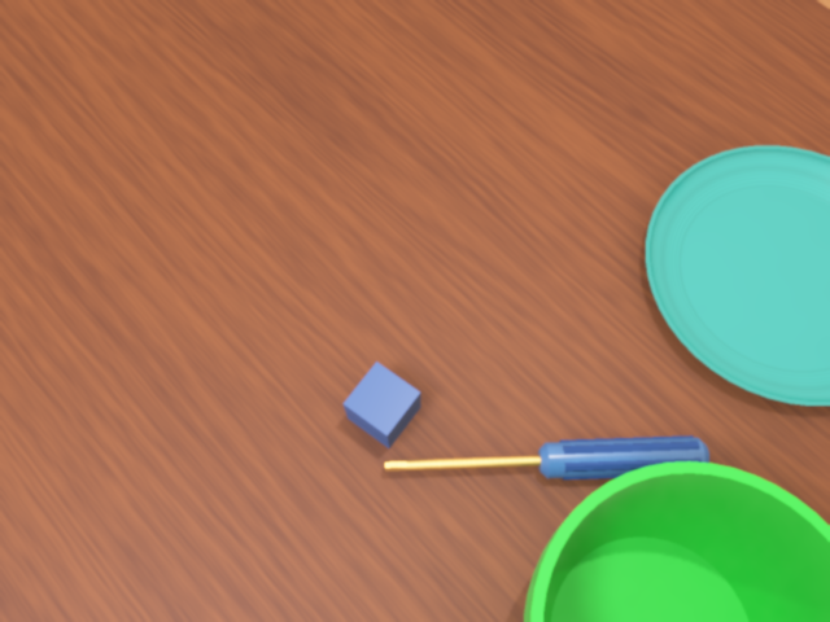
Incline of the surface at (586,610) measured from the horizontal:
0 deg
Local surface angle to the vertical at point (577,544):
18 deg
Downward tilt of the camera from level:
67 deg
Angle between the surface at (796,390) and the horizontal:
24 deg
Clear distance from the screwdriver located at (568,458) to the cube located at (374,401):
0.7 cm
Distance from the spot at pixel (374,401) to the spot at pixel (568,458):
9.1 cm
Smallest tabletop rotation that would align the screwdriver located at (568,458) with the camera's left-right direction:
2 deg
